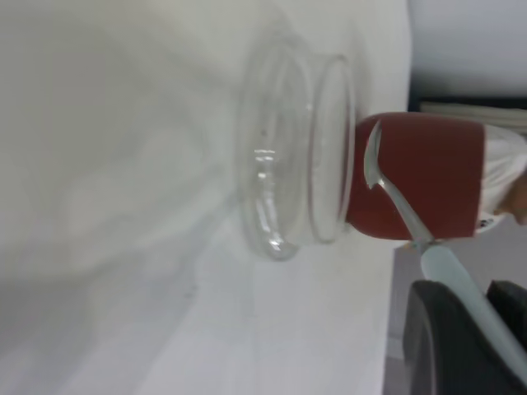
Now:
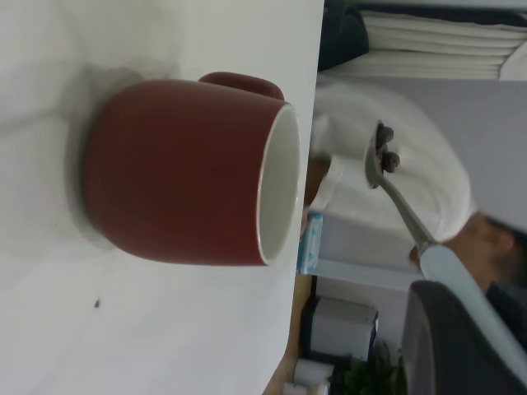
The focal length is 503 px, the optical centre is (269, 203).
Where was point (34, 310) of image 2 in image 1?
[328, 255]
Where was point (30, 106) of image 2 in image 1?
[339, 117]
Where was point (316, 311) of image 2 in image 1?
out of view
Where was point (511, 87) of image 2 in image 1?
out of view
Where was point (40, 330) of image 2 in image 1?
[328, 272]
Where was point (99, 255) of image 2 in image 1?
[344, 232]
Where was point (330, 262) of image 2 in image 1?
[392, 337]
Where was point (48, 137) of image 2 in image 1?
[340, 139]
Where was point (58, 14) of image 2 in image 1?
[347, 64]
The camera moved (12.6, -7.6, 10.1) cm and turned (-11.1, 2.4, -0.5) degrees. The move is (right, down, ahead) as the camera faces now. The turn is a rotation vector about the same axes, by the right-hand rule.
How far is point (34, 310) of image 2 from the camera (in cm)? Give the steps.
Same point in image 1: (328, 255)
Lens distortion: small
With the camera's turn undone = (328, 255) rotated by (11.1, -2.4, 0.5) degrees = (307, 158)
Shift in x = 307 - 34 = 273 px
Pixels from centre = 307 - 269 = 38 px
Depth = (focal length * move right - pixels from centre * move ahead) / shift = (503 * 12.6 - 38 * 10.1) / 273 = (6337.8 - 383.8) / 273 = 5954 / 273 = 21.8 cm
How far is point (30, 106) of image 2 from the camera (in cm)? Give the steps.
Same point in image 1: (339, 117)
Lens distortion: small
With the camera's turn undone = (339, 117) rotated by (11.1, -2.4, 0.5) degrees = (322, 13)
Shift in x = 322 - 30 = 292 px
Pixels from centre = 322 - 269 = 53 px
Depth = (focal length * move right - pixels from centre * move ahead) / shift = (503 * 12.6 - 53 * 10.1) / 292 = (6337.8 - 535.3) / 292 = 5802.5 / 292 = 19.9 cm
